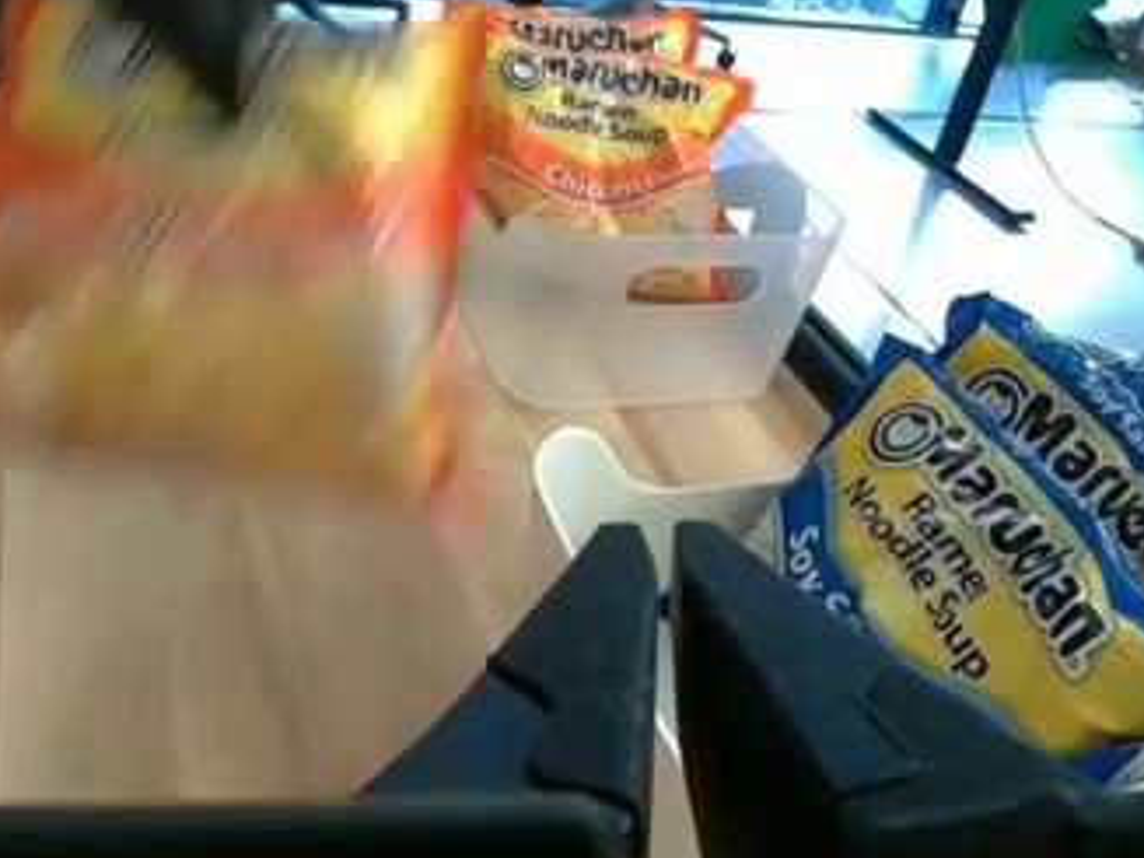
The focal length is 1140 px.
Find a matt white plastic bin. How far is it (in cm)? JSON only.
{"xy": [585, 348], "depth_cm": 44.2}
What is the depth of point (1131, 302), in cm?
273.4
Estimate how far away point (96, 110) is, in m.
0.234
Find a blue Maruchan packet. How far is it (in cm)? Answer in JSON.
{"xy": [928, 530], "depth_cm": 27.9}
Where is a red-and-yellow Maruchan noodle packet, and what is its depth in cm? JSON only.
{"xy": [599, 124], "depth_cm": 49.3}
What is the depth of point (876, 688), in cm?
7.1
